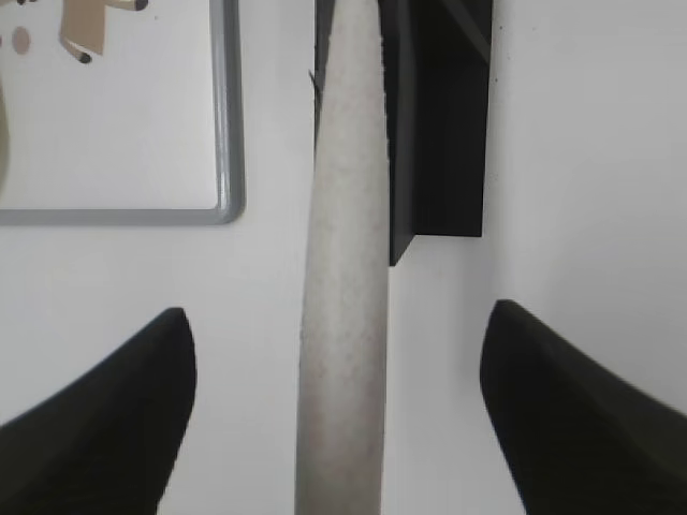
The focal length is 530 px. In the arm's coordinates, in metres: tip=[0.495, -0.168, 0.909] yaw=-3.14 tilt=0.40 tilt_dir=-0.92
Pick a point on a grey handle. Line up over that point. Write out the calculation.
Grey handle: pixel (346, 267)
Going straight down, the gripper lands at: (340, 348)
Error right in the picture ≈ 0.004 m
Error up in the picture ≈ 0.020 m
Picture right, in the arm's axes = (cos(yaw), sin(yaw)) = (cos(-3.14), sin(-3.14)) = (-1.000, -0.002)
Picture up, in the arm's axes = (-sin(yaw), cos(yaw)) = (0.002, -1.000)
Move = error right × picture right + error up × picture up = 0.004 × (-1.000, -0.002) + 0.020 × (0.002, -1.000) = (-0.004, -0.020) m
New position = tip + move = (0.495, -0.168) + (-0.004, -0.020) = (0.491, -0.188) m
Length of the move = √((-0.004)² + (-0.020)²) = 0.02040 m
Lined up already (within 0.02 m)? 0.02040 ≥ 0.02, so no
